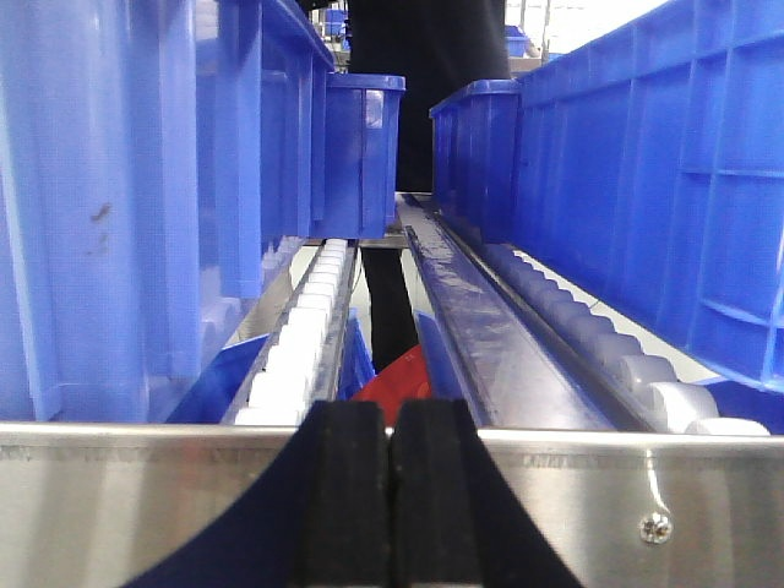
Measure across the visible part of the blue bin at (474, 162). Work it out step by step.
Real size ≈ 15.0 cm
Endpoints: (473, 224), (476, 82)
Size in the image = √((476 − 473)² + (224 − 82)²) = 142 px
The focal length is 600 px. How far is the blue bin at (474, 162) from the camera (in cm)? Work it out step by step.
Distance = focal length × real size ÷ size in the image = 600 × 15.0 ÷ 142 = 63.4 cm
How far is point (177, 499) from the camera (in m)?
0.185
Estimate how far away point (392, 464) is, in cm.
8.8
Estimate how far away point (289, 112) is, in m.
0.467
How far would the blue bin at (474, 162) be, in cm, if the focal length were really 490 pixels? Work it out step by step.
Distance = focal length × real size ÷ size in the image = 490 × 15.0 ÷ 142 = 51.8 cm
